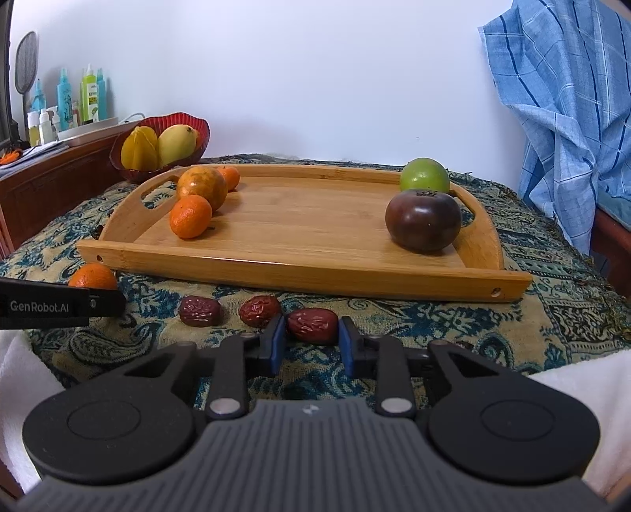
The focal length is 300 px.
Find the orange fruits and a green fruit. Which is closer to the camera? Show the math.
Orange fruits: pixel (196, 201), depth ≈ 24.0 cm
Green fruit: pixel (424, 175), depth ≈ 28.8 cm
Depths: 24.0 < 28.8
Closer: orange fruits
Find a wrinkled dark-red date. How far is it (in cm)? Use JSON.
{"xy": [312, 325], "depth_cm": 15.3}
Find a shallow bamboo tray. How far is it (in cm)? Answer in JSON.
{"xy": [299, 271], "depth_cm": 18.7}
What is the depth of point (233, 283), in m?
0.199
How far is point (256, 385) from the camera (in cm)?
14.0
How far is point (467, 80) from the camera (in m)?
0.546
